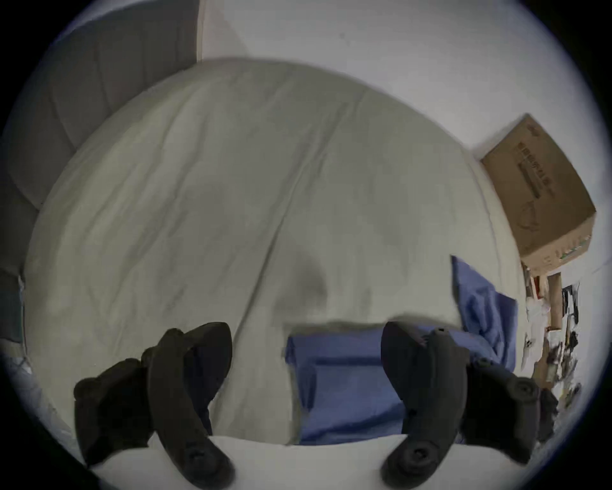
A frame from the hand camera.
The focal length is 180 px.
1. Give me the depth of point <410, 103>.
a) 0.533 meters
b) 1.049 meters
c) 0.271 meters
a
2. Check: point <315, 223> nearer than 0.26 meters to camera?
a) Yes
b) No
a
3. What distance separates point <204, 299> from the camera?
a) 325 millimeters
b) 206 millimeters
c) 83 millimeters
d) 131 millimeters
d
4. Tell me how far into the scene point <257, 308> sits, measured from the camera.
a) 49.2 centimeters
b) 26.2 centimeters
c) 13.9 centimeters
c
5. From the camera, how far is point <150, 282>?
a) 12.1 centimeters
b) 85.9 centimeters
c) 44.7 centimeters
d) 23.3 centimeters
a
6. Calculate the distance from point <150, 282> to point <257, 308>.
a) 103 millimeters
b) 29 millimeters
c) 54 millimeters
a
